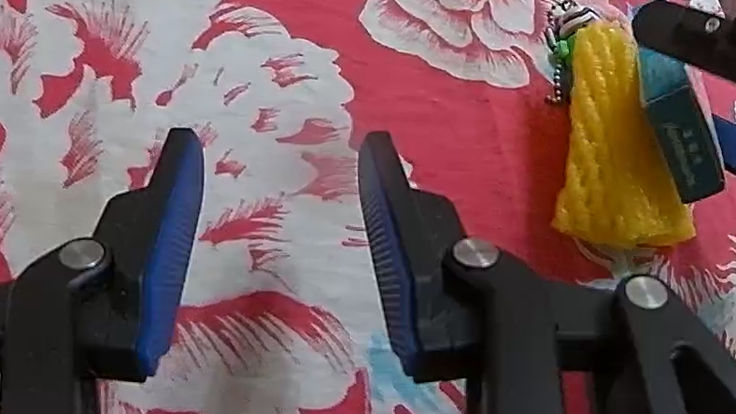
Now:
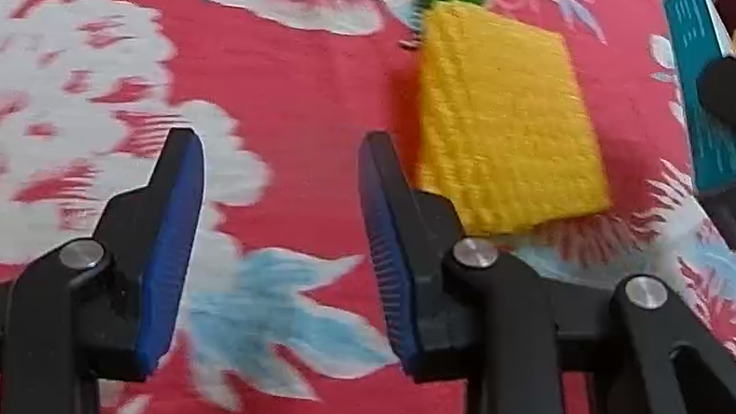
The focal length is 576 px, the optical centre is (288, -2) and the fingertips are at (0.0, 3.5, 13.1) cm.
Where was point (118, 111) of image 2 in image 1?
[303, 152]
